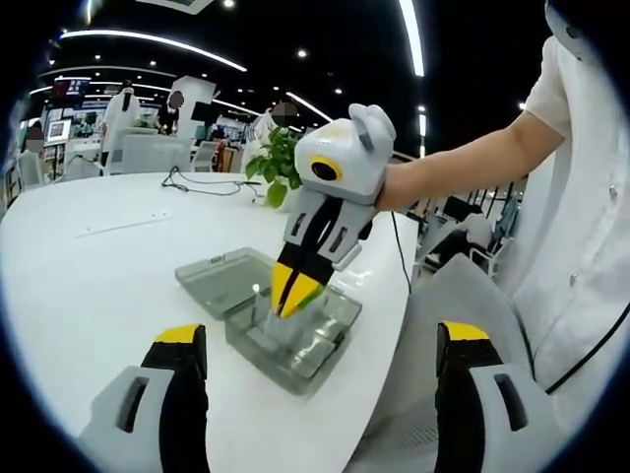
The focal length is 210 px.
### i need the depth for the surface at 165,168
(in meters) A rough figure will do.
Depth: 0.88 meters.

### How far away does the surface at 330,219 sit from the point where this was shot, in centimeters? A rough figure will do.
About 21 centimeters from the camera.

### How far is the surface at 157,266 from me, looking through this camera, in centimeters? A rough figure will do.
It's 27 centimeters away.

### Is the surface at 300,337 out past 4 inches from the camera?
yep

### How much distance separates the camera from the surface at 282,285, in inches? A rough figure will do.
That's 7 inches.

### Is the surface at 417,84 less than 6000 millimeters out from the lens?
yep

